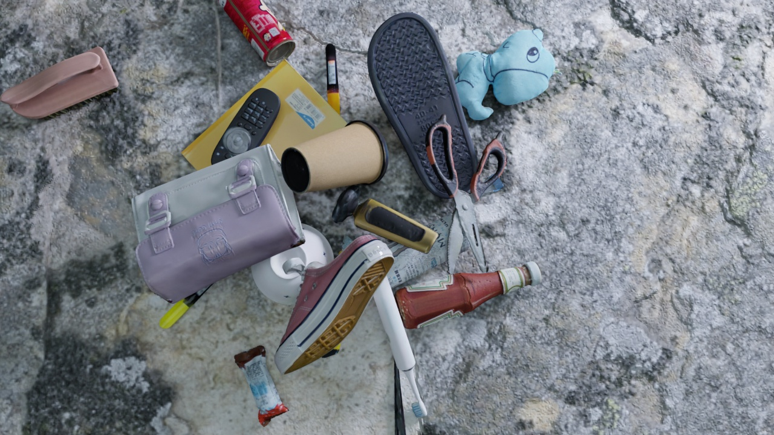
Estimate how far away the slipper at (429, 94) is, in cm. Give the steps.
Opposite edges: (385, 21), (448, 197)
True size across the view ≈ 27.3 cm
Apparent size = √((448 - 385)² + (197 - 21)²) = 187 px
Focal length ≈ 550 px
Depth = focal length × true size / apparent size = 550 × 27.3 / 187 = 80.3 cm
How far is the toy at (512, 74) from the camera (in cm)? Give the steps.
Opposite edges: (458, 93), (551, 54)
True size across the view ≈ 15.2 cm
Apparent size = √((551 - 458)² + (93 - 54)²) = 101 px
Depth = focal length × true size / apparent size = 550 × 15.2 / 101 = 82.8 cm
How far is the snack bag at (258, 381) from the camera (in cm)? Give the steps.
Opposite edges: (241, 352), (269, 422)
True size across the view ≈ 10.4 cm
Apparent size = √((269 - 241)² + (422 - 352)²) = 75 px
Depth = focal length × true size / apparent size = 550 × 10.4 / 75 = 76.3 cm
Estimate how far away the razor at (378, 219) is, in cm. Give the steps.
Opposite edges: (337, 200), (438, 236)
True size across the view ≈ 14.6 cm
Apparent size = √((438 - 337)² + (236 - 200)²) = 107 px
Depth = focal length × true size / apparent size = 550 × 14.6 / 107 = 75.0 cm
